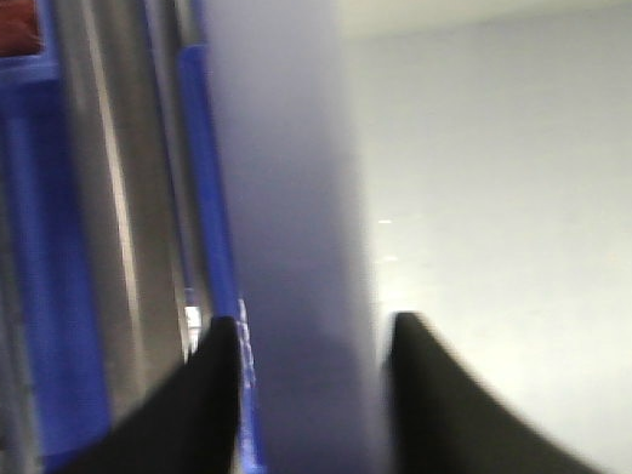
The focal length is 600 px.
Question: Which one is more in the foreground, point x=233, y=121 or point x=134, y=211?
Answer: point x=233, y=121

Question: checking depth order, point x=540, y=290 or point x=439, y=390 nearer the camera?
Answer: point x=439, y=390

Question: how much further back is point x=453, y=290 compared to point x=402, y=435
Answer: approx. 19.9 cm

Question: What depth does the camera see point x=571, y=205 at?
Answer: approx. 30.0 cm

